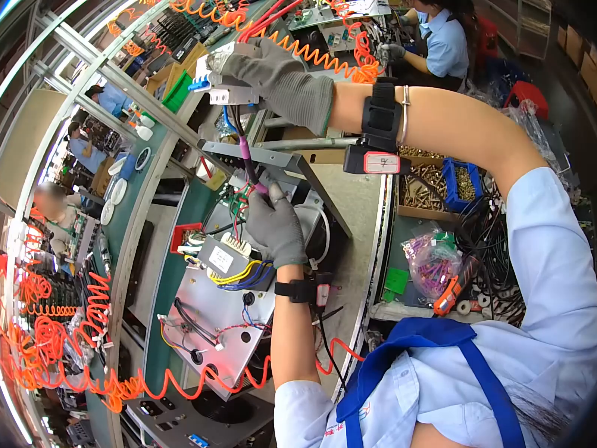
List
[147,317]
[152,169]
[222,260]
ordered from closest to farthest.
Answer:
1. [222,260]
2. [152,169]
3. [147,317]

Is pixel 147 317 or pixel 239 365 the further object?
pixel 147 317

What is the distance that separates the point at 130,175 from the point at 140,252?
24.17 inches

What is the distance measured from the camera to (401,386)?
0.19m

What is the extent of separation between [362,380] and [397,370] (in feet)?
0.16

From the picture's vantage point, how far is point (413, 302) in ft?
1.84

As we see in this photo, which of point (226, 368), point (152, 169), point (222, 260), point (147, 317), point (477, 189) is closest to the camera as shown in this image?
point (222, 260)

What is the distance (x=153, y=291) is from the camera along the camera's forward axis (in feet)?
3.23

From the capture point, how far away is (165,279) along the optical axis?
98.1 centimetres

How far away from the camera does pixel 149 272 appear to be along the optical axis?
103.0cm

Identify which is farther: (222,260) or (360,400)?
(222,260)

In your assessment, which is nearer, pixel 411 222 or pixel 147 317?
pixel 411 222

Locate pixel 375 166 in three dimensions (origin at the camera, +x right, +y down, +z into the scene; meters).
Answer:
(0.079, -0.058, 0.219)

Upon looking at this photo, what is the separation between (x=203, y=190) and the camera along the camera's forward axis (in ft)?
3.34

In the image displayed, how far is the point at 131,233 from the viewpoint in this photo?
581 millimetres

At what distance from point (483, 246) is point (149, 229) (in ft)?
4.85

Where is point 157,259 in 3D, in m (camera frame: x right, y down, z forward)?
(-0.734, 0.195, 1.025)

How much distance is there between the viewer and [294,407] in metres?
0.23

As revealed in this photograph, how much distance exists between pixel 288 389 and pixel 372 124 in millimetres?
341

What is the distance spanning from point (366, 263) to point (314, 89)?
1.876 feet

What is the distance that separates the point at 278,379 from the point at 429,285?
18.83 inches

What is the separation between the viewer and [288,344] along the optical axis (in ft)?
1.02

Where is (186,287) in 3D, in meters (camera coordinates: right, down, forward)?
(-0.284, 0.165, 0.522)
